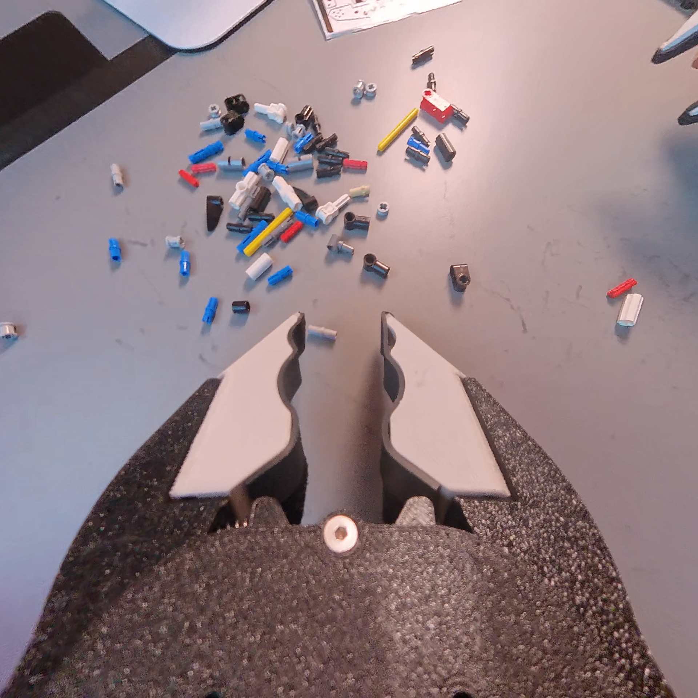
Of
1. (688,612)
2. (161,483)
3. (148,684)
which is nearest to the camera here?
(148,684)

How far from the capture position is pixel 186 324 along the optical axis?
171mm

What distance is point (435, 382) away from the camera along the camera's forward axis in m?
0.093

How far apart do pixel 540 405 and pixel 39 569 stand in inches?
10.34

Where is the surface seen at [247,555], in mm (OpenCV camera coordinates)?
(-17, 35, 49)

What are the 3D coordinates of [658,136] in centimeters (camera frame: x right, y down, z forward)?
(19.5, -13.4, 18.4)

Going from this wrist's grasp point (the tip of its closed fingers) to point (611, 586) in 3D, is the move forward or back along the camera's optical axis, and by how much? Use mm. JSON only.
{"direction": "back", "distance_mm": 103}

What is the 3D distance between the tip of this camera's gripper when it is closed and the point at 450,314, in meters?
0.059

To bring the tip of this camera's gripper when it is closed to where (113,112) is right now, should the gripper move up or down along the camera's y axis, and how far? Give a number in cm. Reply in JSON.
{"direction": "up", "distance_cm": 15.5}

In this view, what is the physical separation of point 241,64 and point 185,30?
5.4 cm

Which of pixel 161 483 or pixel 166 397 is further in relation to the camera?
pixel 166 397

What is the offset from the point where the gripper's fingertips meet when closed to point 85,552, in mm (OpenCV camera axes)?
(-48, 51, -100)

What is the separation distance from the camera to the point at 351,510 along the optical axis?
0.144 m

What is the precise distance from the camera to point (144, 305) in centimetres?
17.4

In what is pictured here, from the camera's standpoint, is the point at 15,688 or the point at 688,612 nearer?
the point at 15,688

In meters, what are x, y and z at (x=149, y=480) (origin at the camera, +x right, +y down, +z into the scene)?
(-0.044, 0.029, 0.064)

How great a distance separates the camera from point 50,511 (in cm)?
14.9

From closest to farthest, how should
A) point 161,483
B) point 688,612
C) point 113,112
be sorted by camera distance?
1. point 161,483
2. point 688,612
3. point 113,112

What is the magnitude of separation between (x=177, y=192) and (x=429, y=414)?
8.36 inches

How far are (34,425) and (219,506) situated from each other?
17.7cm

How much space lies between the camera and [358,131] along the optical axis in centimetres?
19.7

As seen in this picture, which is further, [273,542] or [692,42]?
[692,42]

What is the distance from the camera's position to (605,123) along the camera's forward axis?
0.619 feet

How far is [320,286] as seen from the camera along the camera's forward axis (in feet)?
0.567

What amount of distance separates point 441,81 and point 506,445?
0.247 m

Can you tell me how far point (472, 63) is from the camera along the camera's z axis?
205mm

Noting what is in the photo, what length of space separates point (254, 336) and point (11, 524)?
153mm
